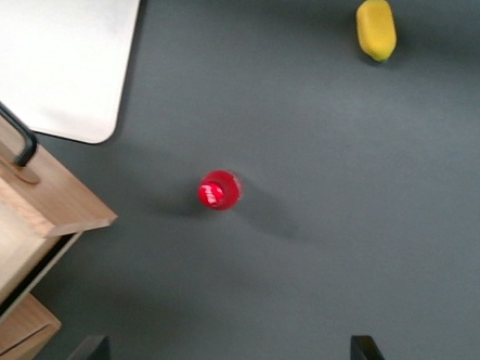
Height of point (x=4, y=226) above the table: 8.4 inches
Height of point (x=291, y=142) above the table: 0.0 inches
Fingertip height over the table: 19.6 inches
